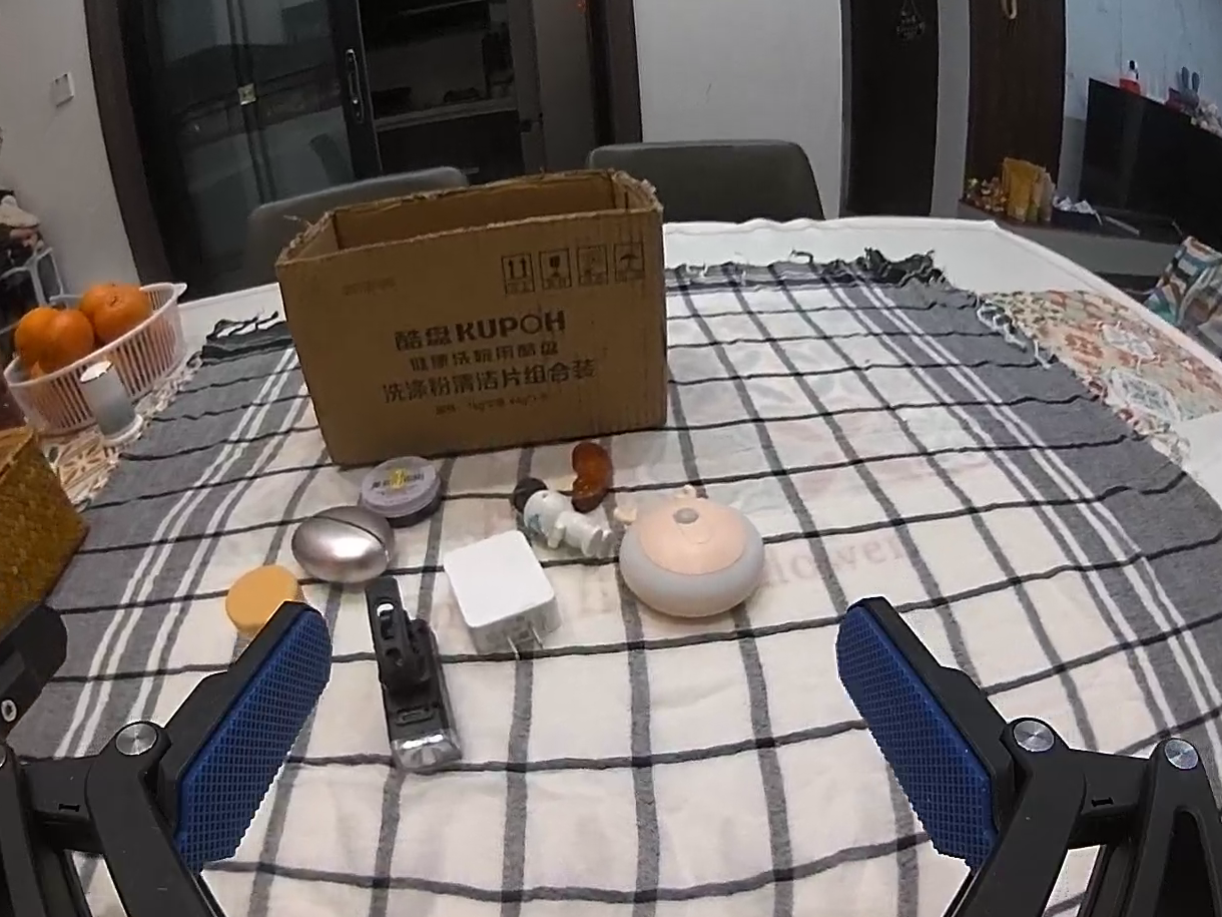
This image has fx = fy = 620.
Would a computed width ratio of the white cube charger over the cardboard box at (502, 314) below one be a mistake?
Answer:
no
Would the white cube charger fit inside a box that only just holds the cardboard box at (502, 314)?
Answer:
yes
